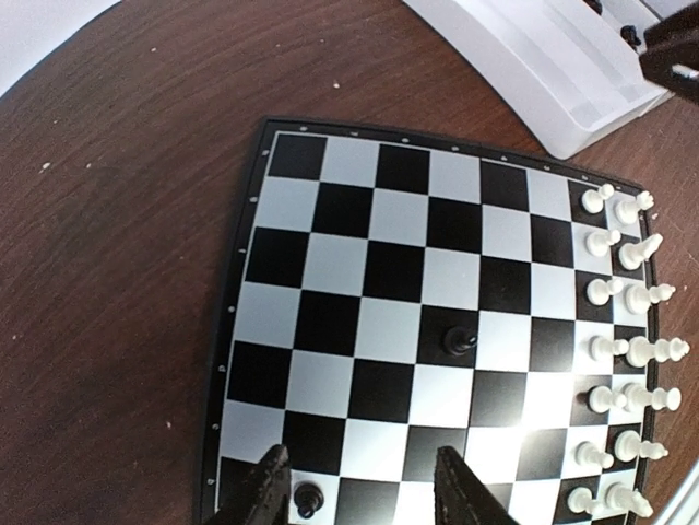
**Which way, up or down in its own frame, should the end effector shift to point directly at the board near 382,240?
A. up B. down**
A

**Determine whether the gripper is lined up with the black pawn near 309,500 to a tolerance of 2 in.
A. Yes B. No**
B

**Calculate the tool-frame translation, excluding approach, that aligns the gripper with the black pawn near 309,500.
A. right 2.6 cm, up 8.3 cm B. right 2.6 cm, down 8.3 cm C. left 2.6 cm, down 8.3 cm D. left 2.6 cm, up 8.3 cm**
C

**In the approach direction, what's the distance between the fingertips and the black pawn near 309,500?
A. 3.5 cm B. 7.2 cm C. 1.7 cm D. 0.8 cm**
A

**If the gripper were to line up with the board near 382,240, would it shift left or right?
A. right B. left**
A

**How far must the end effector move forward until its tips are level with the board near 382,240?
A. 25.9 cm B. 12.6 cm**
B

